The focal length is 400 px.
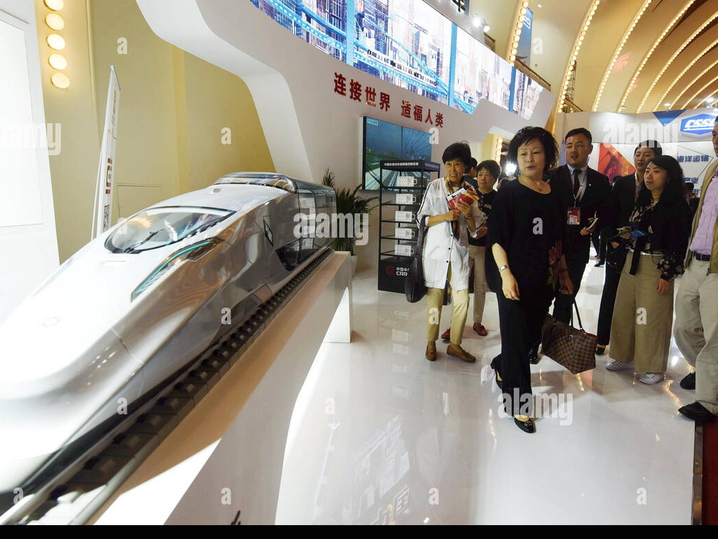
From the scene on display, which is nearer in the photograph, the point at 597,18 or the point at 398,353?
the point at 398,353

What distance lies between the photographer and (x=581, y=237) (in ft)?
10.4

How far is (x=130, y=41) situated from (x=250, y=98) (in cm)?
168

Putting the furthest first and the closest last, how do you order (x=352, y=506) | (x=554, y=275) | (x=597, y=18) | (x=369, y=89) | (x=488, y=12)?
(x=597, y=18) > (x=488, y=12) > (x=369, y=89) > (x=554, y=275) > (x=352, y=506)

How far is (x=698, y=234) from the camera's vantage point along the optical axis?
2447mm

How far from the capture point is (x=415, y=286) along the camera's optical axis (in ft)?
10.2

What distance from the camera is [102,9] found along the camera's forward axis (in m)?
3.66

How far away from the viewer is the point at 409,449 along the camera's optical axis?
2.05 metres

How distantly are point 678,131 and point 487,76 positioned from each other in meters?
5.40

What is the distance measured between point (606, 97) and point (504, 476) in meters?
21.3

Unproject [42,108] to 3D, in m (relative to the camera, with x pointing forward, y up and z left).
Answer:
(2.40, 1.05, 2.05)

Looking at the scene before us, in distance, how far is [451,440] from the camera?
2.15 metres

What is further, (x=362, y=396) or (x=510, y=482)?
(x=362, y=396)

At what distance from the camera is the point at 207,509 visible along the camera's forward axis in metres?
0.84

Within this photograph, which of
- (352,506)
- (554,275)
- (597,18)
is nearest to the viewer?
(352,506)

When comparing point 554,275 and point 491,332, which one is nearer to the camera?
point 554,275

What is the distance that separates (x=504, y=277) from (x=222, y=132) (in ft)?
13.7

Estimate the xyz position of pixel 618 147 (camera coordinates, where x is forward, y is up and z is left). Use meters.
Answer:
(11.82, 3.50, -7.39)

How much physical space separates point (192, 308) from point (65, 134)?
3365 mm

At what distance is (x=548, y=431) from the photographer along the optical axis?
7.50 ft

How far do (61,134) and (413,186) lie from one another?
3.74 m

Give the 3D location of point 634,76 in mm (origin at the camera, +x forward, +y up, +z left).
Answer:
(17547, 8242, -11673)

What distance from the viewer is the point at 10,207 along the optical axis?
2.28m
